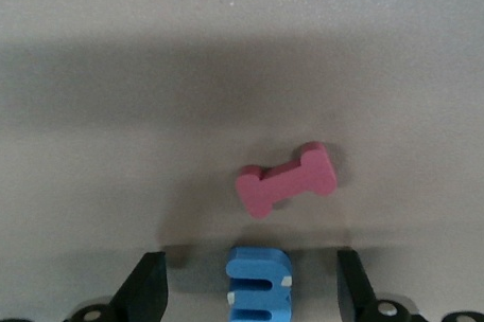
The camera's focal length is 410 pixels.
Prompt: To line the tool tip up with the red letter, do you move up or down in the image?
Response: up

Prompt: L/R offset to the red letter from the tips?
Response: right 0.5 inches

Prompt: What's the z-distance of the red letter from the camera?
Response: approx. 5.4 inches

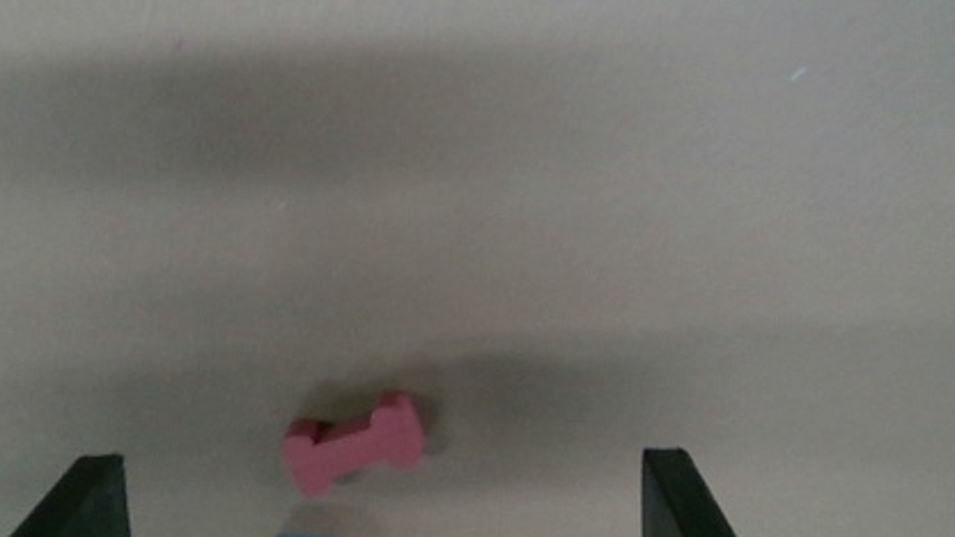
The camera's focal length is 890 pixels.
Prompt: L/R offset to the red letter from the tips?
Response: left 0.4 inches

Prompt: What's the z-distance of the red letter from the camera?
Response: approx. 8.2 inches

